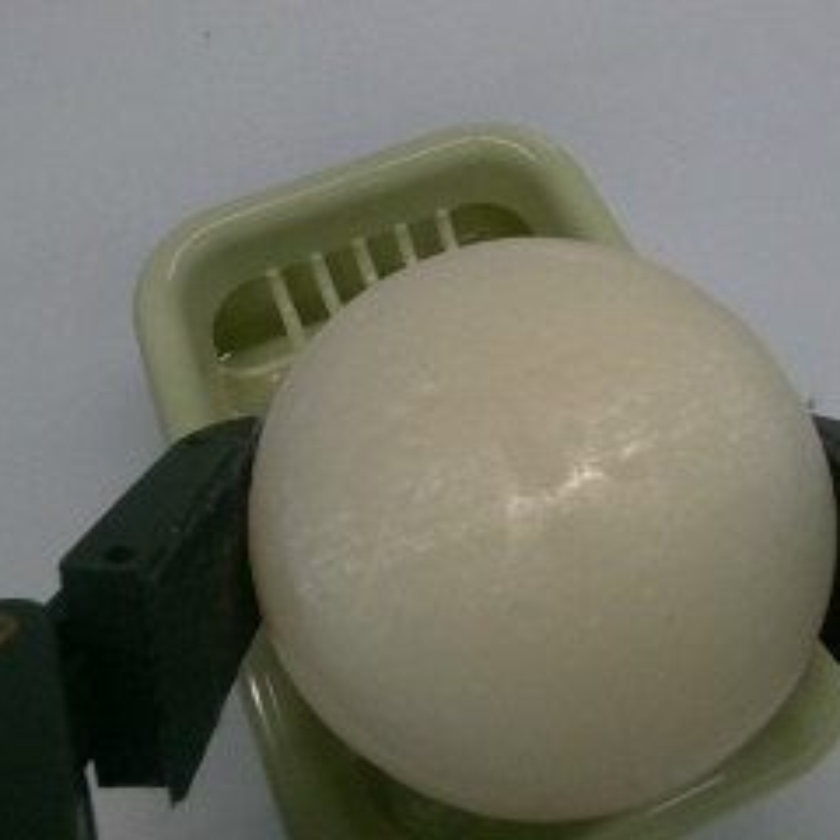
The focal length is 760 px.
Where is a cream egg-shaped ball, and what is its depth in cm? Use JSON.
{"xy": [544, 516], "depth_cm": 7.1}
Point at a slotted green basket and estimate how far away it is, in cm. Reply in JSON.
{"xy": [264, 260], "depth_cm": 14.3}
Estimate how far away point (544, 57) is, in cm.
19.4
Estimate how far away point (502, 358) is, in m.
0.077
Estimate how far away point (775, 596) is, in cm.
7.4
